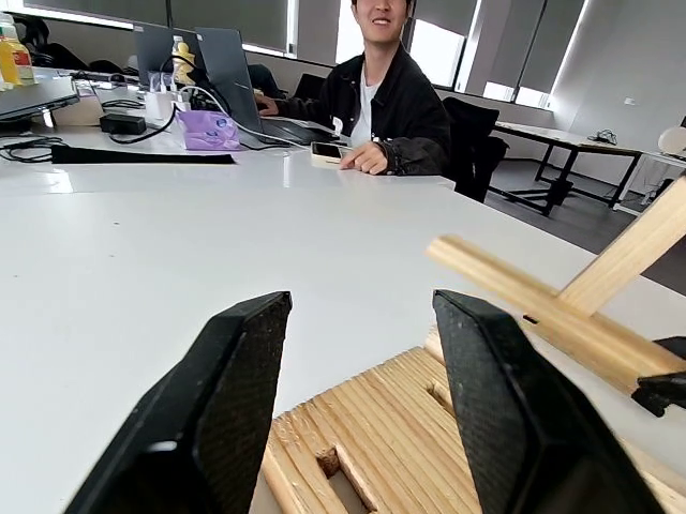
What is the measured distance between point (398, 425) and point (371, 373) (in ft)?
0.128

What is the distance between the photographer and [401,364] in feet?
0.761

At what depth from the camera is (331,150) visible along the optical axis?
36.00 inches

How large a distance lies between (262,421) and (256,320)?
0.024m

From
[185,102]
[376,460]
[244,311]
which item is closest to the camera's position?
[244,311]

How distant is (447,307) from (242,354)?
5.5 cm

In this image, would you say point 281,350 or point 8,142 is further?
point 8,142

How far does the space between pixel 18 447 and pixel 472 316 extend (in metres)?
0.248

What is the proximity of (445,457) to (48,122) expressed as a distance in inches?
38.79

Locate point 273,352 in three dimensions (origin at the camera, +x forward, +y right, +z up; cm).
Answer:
(8.7, -2.1, -2.0)

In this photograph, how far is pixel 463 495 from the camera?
0.163 meters

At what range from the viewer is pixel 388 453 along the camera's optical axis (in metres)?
0.176

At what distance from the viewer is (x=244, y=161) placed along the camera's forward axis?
759 mm

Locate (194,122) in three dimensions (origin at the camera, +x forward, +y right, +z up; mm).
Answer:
(727, -352, 346)

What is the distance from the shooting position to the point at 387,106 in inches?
38.33

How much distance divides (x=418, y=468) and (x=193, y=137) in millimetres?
805

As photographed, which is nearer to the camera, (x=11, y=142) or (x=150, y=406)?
(x=150, y=406)

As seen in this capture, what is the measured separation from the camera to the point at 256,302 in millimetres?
87

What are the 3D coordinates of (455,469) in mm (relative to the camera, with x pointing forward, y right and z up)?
(174, 55, -103)

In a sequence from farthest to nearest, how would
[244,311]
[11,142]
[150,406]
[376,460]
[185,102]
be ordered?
[185,102] → [11,142] → [376,460] → [244,311] → [150,406]

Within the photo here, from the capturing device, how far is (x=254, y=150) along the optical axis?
847 millimetres

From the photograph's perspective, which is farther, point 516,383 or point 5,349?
point 5,349

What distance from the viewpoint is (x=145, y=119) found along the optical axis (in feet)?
2.780
